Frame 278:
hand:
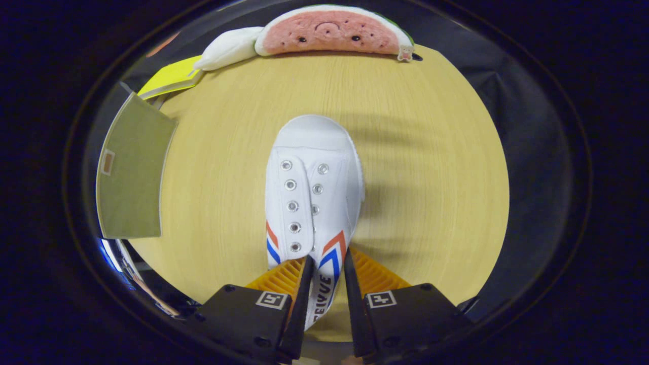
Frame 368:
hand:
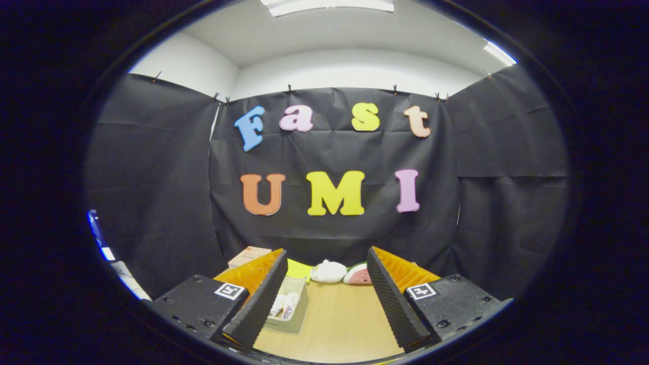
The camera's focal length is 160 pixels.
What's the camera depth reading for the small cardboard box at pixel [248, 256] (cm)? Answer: 64.9
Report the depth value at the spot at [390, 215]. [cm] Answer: 95.2
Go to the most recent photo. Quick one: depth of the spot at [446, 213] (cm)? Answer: 91.5
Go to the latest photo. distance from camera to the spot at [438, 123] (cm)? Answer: 92.3
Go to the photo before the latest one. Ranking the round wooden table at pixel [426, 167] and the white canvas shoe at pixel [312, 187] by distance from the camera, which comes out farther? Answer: round wooden table
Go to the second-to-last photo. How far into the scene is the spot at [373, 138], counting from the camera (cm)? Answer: 17.0
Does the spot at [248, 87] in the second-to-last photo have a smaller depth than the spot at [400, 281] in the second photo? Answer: No
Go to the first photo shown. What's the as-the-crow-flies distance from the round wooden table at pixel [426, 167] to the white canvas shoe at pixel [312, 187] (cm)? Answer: 13.1
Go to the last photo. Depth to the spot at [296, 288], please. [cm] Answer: 51.3
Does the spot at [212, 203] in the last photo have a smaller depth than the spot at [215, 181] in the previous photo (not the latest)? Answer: No
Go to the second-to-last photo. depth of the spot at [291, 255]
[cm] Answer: 11.9
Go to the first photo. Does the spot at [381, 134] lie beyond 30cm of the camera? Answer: No
